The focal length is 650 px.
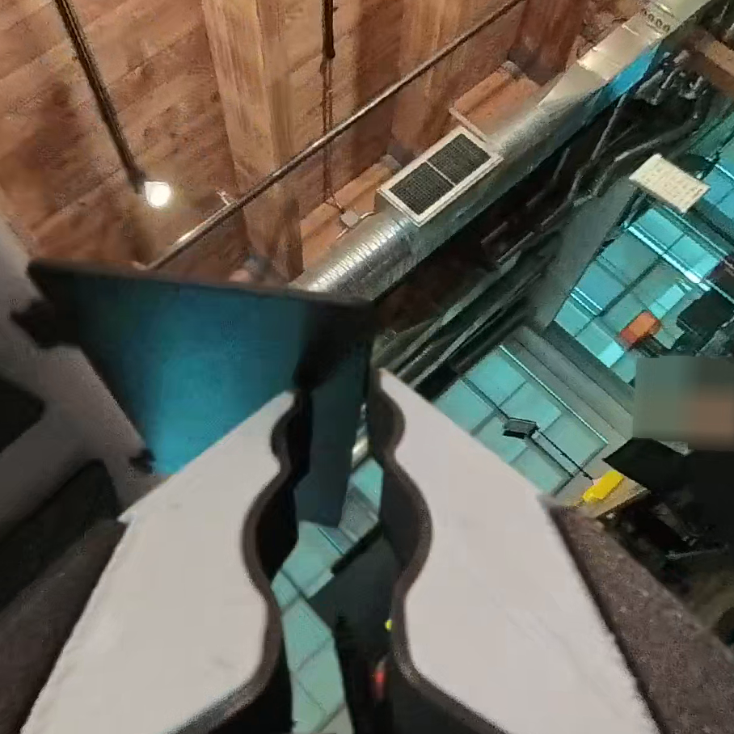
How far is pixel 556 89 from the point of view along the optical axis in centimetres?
437.0

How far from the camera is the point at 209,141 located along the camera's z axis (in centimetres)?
337.4

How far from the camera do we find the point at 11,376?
0.479ft

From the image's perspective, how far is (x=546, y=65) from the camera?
16.515 feet

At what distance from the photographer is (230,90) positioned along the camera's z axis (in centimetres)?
311.7

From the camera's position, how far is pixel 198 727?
0.200 ft

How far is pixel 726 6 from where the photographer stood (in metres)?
5.413

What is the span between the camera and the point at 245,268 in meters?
4.352
